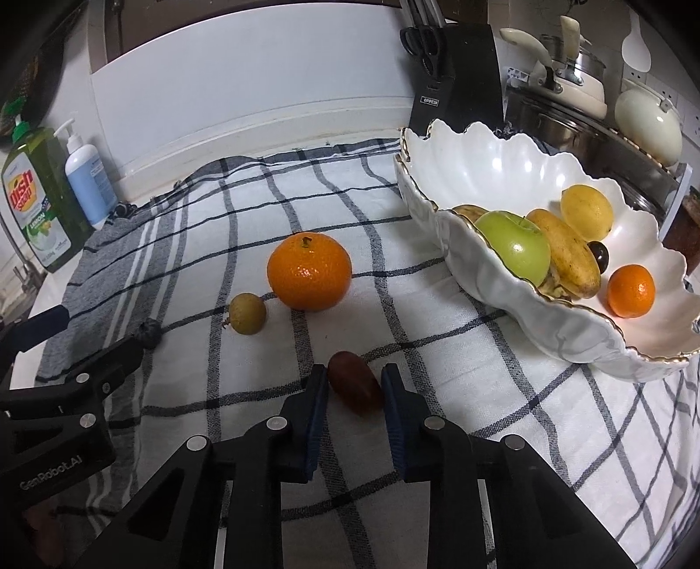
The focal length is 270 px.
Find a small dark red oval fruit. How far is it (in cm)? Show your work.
Position in the image: (352, 388)
Edges: (333, 354), (376, 413)
Span in the image = sqrt((376 - 333)^2 + (413 - 354)^2) = 73 px
Physical span ≈ 3.4 cm
Depth = focal length * physical span / span in the image = 270 * 3.4 / 73 = 12.6 cm
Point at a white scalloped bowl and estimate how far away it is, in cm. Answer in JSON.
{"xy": [503, 280], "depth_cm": 9.3}
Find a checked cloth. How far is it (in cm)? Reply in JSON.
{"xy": [438, 394], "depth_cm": 12.3}
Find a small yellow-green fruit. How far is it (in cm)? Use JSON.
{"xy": [247, 313], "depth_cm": 13.9}
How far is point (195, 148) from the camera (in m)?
0.311
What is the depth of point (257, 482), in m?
0.051
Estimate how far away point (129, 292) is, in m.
0.175
